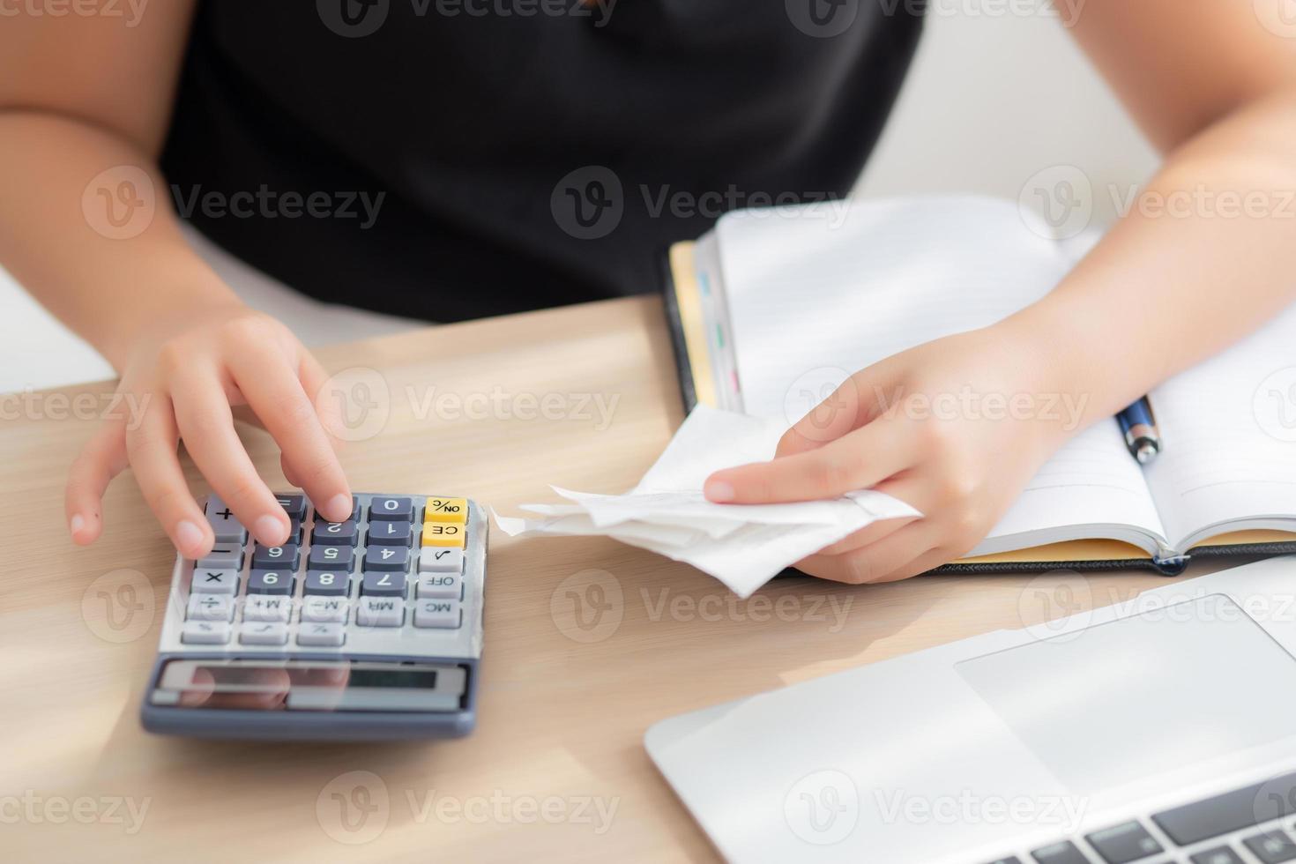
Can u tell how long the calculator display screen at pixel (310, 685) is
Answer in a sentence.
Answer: A ruler laid along the calculator display screen at pixel (310, 685) would read about 3.9 in.
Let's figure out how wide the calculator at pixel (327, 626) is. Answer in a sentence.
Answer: From the image, the width of the calculator at pixel (327, 626) is estimated at 4.6 in.
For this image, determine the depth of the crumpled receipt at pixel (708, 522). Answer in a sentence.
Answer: Along the camera's viewing axis, the crumpled receipt at pixel (708, 522) is 20.8 in out.
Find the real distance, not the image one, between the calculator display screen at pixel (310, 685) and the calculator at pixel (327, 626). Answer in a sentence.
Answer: The real-world distance between the calculator display screen at pixel (310, 685) and the calculator at pixel (327, 626) is approximately 1.0 in.
